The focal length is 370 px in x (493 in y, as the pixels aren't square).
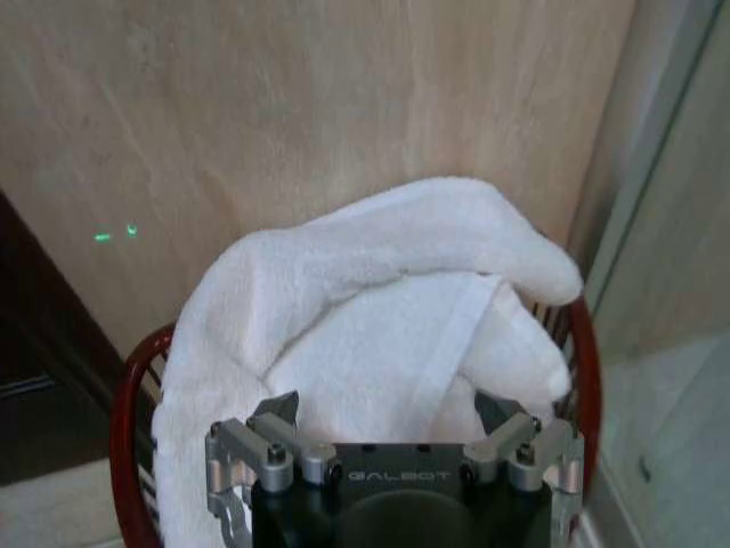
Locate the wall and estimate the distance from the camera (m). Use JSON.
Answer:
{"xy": [285, 104], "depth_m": 0.262}

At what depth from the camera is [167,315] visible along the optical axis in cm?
34.1

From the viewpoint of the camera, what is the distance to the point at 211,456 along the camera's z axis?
15.7 centimetres

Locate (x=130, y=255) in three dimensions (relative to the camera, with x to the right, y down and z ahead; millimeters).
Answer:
(-196, -16, 304)

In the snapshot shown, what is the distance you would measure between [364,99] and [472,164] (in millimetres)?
104

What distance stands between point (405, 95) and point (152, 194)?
19.8 cm

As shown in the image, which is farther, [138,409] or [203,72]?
[138,409]

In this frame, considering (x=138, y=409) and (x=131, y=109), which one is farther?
(x=138, y=409)

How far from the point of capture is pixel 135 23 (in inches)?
8.76

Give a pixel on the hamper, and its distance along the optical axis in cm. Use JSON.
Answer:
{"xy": [128, 401], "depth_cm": 31.7}

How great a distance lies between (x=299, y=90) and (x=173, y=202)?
0.119 m

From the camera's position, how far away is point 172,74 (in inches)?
9.45

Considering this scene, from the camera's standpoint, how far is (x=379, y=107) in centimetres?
27.4

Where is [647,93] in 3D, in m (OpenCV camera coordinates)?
(0.200, -0.101, 0.264)

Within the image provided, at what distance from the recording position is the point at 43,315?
319mm

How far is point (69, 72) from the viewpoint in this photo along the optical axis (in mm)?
230

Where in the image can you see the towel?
[378,319]

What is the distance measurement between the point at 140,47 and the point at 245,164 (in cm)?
8.3

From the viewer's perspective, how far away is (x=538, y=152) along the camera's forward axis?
31.7 cm
